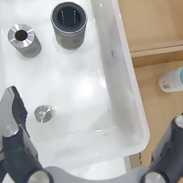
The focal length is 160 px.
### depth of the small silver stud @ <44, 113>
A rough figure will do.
Approximately 217 mm

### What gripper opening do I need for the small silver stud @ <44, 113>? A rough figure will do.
Approximately 26 mm

